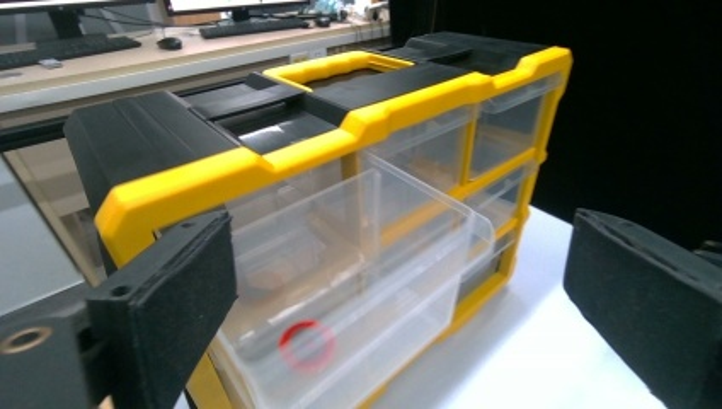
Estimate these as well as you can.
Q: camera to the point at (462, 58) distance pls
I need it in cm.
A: Around 35.0cm.
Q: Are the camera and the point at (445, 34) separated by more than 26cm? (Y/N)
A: Y
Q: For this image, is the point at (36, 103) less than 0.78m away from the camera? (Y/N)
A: N
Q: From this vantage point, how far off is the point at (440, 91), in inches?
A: Around 10.0in.
